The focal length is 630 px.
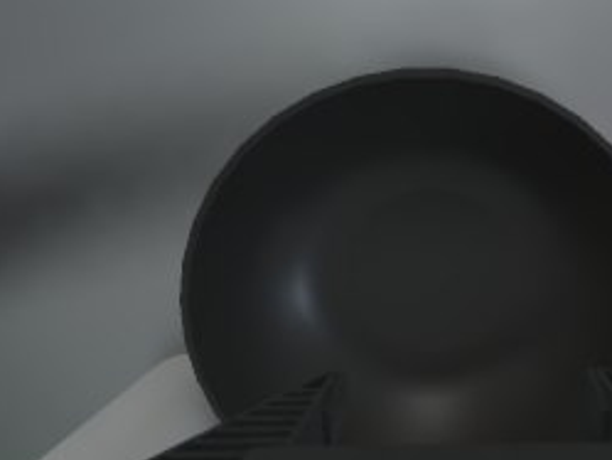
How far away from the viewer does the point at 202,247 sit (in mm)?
247

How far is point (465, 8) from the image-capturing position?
0.821 feet

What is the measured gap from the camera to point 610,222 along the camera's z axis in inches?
8.98

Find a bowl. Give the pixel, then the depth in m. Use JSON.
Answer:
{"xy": [428, 261], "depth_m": 0.279}

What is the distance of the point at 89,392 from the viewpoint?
33.7cm

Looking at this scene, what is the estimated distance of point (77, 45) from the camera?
290 millimetres

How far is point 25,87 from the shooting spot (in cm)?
29.9

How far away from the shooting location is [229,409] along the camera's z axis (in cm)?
26.3

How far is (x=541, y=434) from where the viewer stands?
0.846ft
